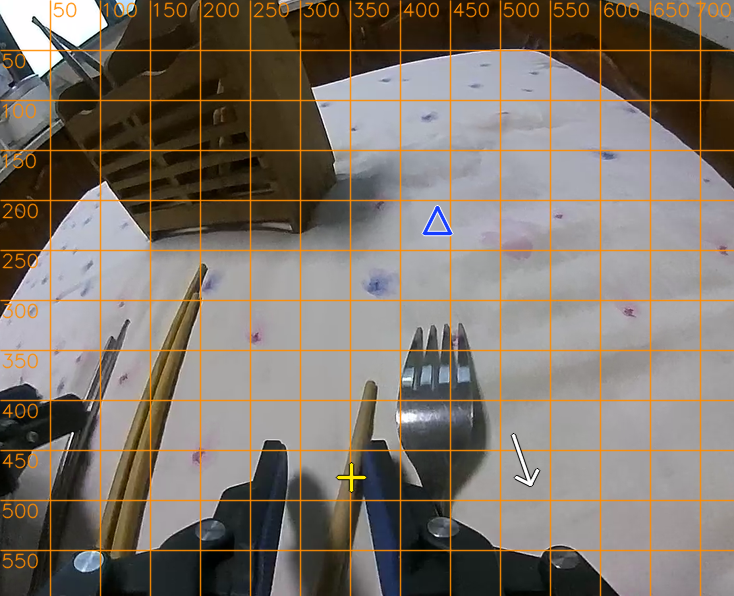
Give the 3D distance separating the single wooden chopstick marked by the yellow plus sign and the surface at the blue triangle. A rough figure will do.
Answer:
129 millimetres
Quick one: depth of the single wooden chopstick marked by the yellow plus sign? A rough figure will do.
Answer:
119 millimetres
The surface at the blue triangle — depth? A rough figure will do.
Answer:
198 millimetres
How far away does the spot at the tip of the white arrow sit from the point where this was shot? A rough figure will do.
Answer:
105 millimetres
